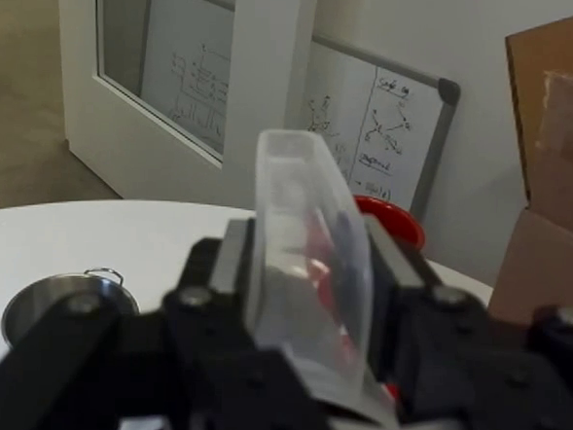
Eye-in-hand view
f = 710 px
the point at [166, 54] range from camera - 59.2 in
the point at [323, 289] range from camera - 6.3 in
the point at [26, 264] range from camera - 23.9 in
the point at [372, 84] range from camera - 50.4 in
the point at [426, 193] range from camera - 51.2 in
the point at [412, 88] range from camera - 48.5 in
